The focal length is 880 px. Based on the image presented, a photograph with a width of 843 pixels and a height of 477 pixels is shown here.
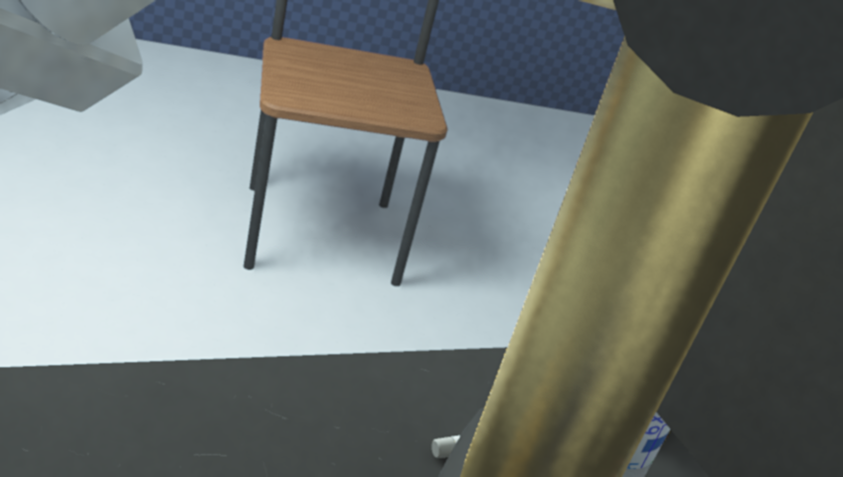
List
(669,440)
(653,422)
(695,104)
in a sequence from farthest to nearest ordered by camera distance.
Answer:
(669,440) → (653,422) → (695,104)

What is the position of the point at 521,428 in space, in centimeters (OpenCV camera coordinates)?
(4.3, 8.2, 37.9)

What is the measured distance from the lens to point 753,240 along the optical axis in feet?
1.52

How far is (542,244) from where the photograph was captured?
2634mm

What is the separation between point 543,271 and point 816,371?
0.17 meters

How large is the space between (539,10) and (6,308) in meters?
2.18

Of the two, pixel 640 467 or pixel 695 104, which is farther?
pixel 640 467

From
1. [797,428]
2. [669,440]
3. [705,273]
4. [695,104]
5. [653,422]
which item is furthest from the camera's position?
[669,440]

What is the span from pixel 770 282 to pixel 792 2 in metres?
0.23

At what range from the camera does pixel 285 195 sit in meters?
2.53

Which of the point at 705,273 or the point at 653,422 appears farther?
the point at 653,422

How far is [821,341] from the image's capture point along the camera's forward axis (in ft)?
1.40

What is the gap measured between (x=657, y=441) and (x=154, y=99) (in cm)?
248.8

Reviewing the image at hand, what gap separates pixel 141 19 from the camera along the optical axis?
10.278 ft

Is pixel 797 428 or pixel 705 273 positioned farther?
pixel 797 428

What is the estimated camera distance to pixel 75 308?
1945 millimetres

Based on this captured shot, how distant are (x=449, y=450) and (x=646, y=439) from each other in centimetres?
14.4

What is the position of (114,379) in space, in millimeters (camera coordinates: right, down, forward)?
(-230, 105, 659)

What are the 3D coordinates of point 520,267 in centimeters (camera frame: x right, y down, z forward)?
(28.1, 8.3, 250.2)

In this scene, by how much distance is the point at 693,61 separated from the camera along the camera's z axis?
268 mm

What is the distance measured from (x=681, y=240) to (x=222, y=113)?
267.6cm

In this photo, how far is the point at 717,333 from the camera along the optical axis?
488mm

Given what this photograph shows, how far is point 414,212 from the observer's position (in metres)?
2.17
